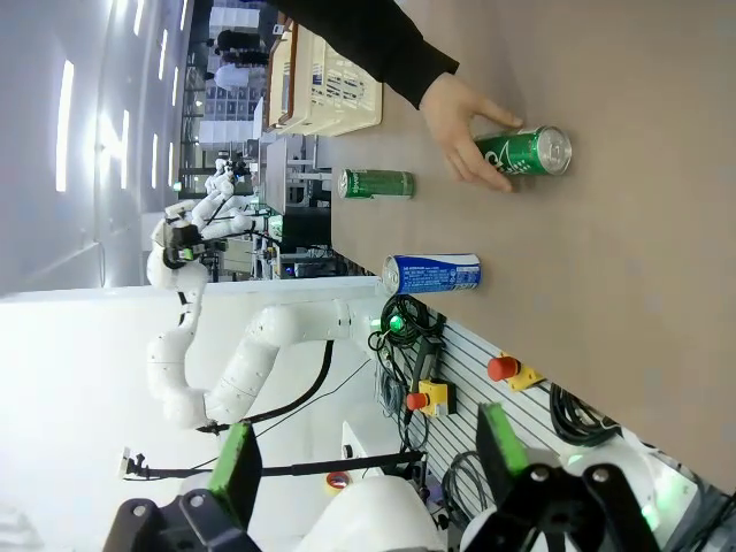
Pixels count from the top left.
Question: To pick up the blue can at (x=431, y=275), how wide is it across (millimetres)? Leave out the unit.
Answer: 51

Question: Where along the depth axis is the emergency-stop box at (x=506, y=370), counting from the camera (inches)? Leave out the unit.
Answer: 23.7

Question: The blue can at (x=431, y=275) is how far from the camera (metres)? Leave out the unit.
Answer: 0.544

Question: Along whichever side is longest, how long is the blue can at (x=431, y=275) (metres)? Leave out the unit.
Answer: 0.139

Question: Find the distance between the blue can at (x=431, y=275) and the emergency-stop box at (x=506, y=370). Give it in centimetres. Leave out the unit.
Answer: 20.1

